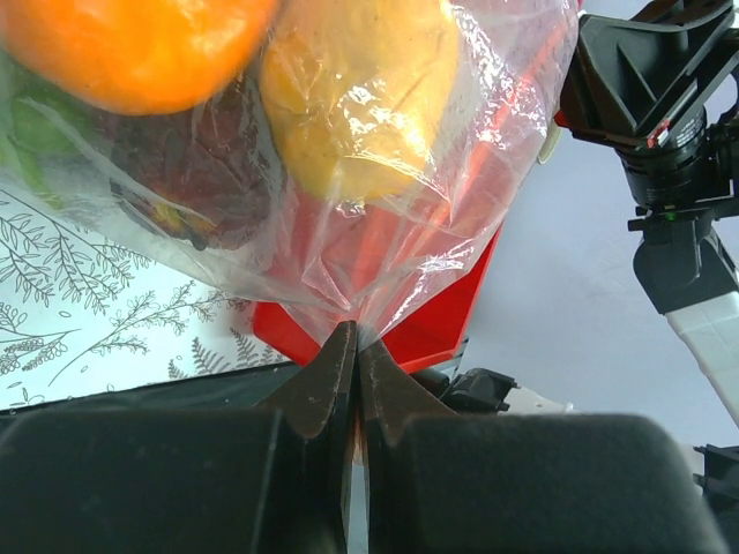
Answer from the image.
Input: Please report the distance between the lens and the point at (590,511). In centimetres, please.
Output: 2.9 cm.
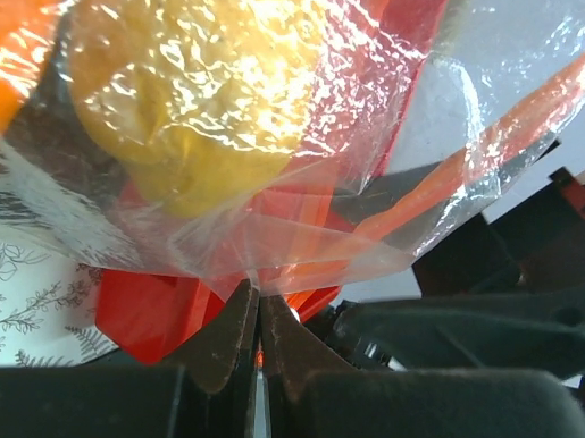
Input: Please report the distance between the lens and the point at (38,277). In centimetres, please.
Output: 21.3 cm.
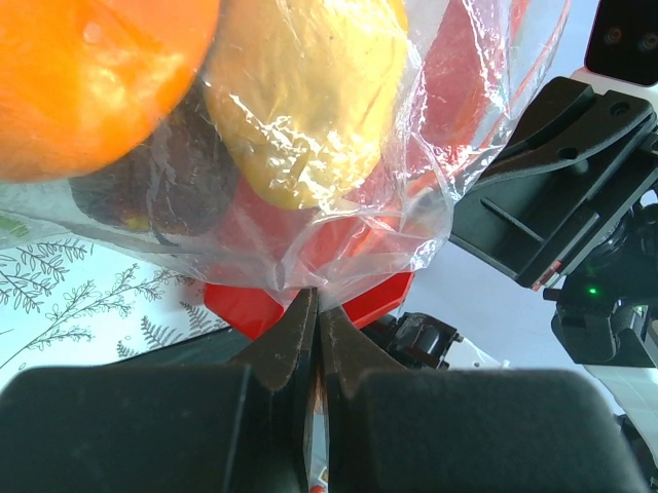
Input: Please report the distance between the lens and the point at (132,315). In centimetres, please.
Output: 24.2 cm.
